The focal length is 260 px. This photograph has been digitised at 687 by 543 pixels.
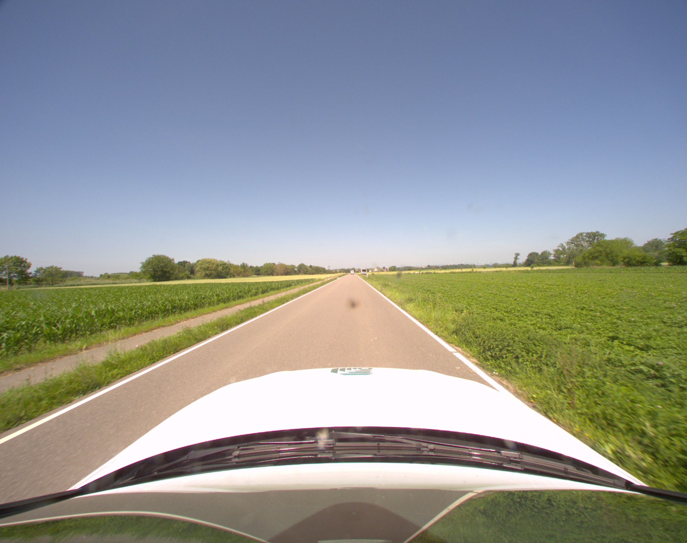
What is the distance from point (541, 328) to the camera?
7159 millimetres

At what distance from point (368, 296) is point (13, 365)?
42.8ft

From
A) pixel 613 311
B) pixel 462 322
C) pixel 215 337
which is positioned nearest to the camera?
pixel 462 322

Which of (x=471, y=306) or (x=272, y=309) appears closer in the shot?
(x=471, y=306)

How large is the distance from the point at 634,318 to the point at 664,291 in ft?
50.4

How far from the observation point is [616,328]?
657 cm

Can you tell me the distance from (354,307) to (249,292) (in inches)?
654

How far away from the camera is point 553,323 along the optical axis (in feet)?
24.1

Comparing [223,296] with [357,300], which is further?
[223,296]

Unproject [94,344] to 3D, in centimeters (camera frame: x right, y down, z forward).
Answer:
(-782, 226, 791)

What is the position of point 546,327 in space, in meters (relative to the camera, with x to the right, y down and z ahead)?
(5.54, 1.57, 7.17)

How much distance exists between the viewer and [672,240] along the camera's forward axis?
69.8 metres

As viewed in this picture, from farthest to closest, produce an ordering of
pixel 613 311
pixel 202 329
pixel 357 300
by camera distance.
pixel 357 300
pixel 613 311
pixel 202 329

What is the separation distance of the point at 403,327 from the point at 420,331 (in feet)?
1.80

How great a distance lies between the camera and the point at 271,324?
8043mm

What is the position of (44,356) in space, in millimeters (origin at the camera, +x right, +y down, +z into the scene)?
(-7817, 2192, 6620)

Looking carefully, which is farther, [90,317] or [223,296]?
[223,296]

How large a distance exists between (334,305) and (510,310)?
7.10 m

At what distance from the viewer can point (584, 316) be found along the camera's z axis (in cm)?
853

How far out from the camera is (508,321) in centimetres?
756

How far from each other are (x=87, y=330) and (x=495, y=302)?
16.1m

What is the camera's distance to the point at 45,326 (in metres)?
7.69

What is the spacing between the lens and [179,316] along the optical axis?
41.1 ft
